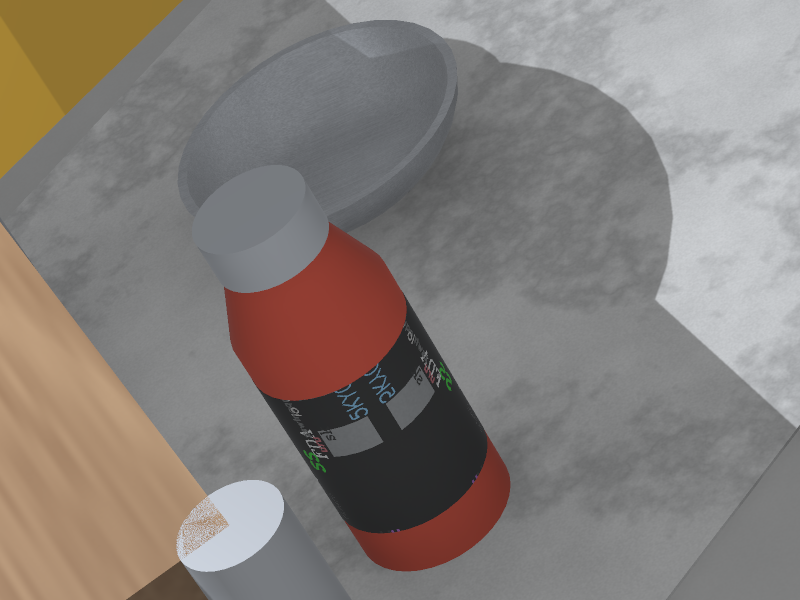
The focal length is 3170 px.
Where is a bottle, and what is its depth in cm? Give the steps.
Pixel: (350, 373)
Edges: (229, 181), (465, 551)
Apparent size = √((465 - 229)² + (551 - 181)²) = 439 px
True size ≈ 11.4 cm
Depth = focal length · true size / apparent size = 3170 · 11.4 / 439 = 82.3 cm
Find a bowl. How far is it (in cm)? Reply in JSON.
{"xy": [333, 119], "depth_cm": 95.1}
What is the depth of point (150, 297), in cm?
93.5
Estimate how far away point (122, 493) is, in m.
0.463
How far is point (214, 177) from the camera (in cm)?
93.9
